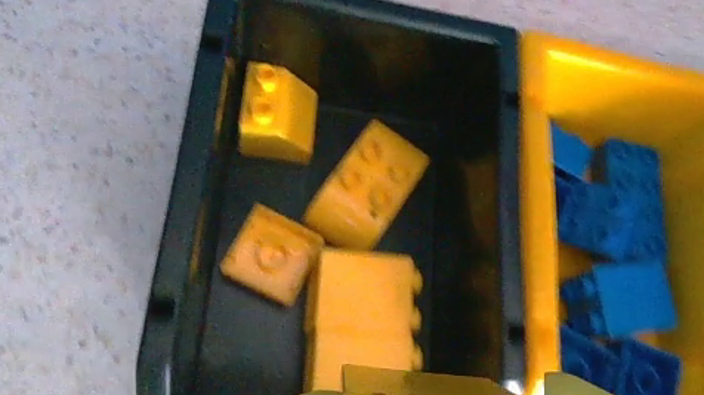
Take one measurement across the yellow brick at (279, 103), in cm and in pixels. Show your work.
Physical size ≈ 4.0 cm
Endpoints: (273, 158), (284, 68)
Size in the image = √((284 − 273)² + (158 − 68)²) = 91 px
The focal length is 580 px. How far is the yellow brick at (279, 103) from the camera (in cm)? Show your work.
Distance = focal length × physical size / size in the image = 580 × 4.0 / 91 = 25.5 cm
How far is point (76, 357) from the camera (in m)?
0.222
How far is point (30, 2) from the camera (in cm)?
25.9
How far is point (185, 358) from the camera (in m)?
0.192
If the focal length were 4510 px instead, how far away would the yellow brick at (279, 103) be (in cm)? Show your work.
Distance = focal length × physical size / size in the image = 4510 × 4.0 / 91 = 198.2 cm
